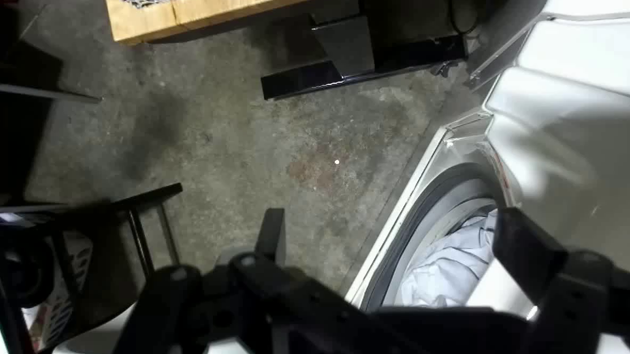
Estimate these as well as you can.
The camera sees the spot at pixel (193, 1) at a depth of 52.1 cm.
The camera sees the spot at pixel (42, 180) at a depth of 171.2 cm.
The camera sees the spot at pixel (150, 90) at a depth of 157.4 cm.
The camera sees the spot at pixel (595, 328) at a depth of 8.2 cm.
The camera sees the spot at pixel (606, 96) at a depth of 38.7 cm.
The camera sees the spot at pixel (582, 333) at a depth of 8.0 cm.
